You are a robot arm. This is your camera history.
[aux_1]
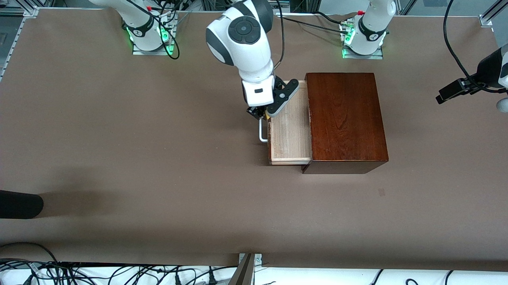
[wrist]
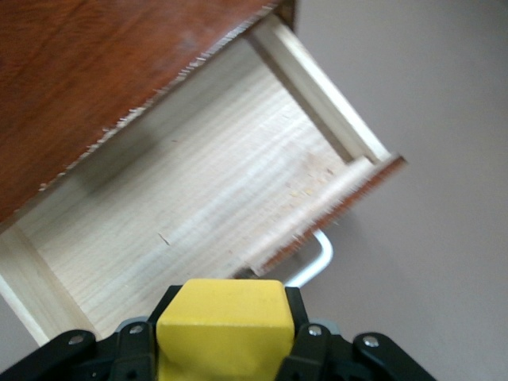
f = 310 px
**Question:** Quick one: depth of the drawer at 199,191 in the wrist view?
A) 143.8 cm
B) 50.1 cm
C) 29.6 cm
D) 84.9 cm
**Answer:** C)

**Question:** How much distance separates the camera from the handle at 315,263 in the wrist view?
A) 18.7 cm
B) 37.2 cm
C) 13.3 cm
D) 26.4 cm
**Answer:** D)

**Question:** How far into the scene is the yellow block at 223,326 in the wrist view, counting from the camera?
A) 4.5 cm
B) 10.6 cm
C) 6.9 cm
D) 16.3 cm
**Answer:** B)

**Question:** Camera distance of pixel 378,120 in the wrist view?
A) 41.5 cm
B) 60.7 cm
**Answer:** A)

